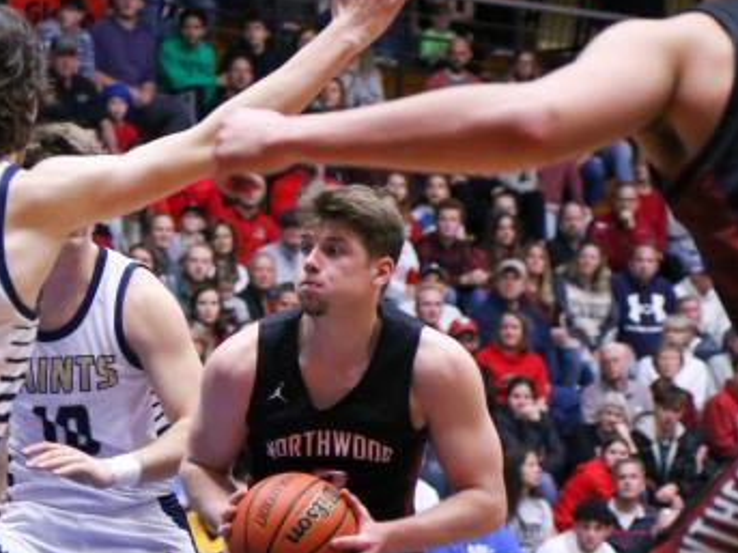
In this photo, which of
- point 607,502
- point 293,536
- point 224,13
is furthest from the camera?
point 224,13

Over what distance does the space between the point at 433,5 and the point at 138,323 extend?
734 inches

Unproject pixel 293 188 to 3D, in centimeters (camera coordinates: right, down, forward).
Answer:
(-60, -70, 2128)

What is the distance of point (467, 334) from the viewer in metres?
18.6

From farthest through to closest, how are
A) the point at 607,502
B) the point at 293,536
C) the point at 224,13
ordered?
1. the point at 224,13
2. the point at 607,502
3. the point at 293,536

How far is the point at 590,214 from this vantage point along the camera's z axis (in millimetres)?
22474

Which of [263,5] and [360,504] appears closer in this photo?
[360,504]

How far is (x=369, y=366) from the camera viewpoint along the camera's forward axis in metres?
6.74

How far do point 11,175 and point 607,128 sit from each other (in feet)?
6.19

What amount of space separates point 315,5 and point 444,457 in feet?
55.7

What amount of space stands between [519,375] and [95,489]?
12025 millimetres

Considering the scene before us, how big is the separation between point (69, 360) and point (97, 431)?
21cm

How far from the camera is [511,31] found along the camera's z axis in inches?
1016

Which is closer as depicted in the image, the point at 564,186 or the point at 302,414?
the point at 302,414

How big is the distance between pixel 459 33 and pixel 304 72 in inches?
802

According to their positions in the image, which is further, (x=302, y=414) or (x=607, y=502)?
(x=607, y=502)

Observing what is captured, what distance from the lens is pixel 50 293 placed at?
702cm

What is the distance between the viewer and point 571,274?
20877 mm

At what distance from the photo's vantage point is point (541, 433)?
18.6 metres

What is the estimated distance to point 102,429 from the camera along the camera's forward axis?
279 inches

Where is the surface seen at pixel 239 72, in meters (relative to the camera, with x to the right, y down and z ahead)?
(-0.98, -1.55, 20.36)

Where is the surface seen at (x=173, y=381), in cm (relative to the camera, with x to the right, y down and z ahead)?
(-51, 27, 689)

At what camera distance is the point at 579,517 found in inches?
687
